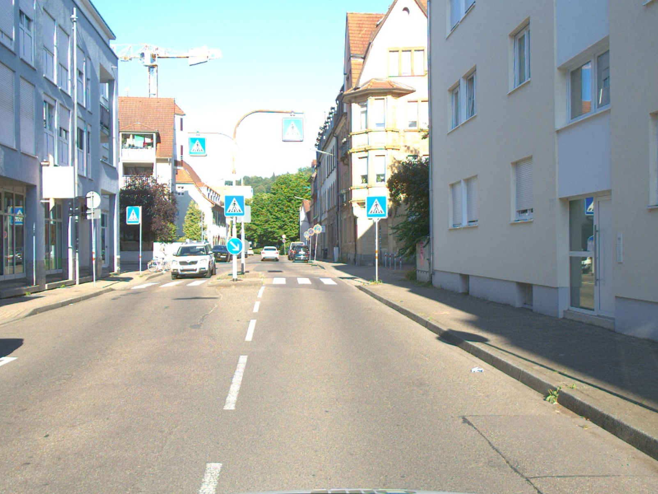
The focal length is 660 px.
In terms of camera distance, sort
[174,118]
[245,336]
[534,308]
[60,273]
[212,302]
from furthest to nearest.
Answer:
[174,118], [60,273], [212,302], [534,308], [245,336]

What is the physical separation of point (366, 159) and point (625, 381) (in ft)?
120

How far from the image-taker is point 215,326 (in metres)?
12.5

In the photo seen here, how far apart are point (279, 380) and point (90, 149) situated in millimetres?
24399

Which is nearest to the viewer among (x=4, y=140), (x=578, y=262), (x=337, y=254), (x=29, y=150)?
(x=578, y=262)

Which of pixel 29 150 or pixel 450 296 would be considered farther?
pixel 29 150

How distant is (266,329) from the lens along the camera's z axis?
1215cm

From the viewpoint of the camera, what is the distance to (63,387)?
7.14 metres

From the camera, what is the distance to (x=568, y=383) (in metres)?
6.68

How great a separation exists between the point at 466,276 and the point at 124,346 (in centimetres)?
1177

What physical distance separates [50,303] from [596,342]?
14000mm

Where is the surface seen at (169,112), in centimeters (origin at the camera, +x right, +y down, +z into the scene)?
(-1654, -1326, 6870)

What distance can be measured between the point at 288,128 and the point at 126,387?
18.7m

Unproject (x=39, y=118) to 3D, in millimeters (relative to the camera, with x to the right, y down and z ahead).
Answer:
(-9672, -4078, 22184)

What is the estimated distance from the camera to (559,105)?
12630 millimetres

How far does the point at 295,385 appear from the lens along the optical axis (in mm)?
7192

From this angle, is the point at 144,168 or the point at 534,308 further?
the point at 144,168

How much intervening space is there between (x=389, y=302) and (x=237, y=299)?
14.0 feet

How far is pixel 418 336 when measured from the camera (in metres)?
11.3

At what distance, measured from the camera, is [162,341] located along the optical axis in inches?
416

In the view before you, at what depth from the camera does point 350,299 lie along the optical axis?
18944 mm

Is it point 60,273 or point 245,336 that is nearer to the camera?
point 245,336

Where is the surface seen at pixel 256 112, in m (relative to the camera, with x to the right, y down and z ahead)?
(-2.72, -4.76, 24.69)
